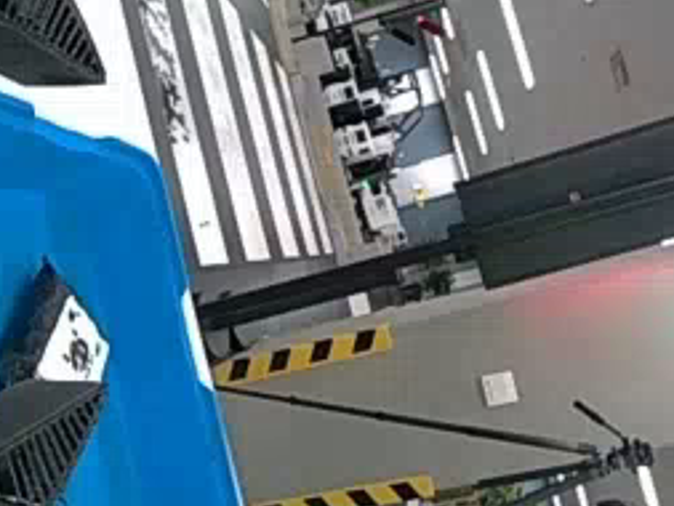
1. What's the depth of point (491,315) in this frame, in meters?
Approx. 2.403 meters
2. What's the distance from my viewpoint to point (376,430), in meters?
Approx. 2.475 meters
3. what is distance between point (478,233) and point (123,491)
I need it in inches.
Approx. 53.7 inches
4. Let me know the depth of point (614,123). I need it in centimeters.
Approx. 454.9 centimeters
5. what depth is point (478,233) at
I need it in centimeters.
Approx. 166.9 centimeters
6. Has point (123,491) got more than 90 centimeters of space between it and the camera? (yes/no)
No
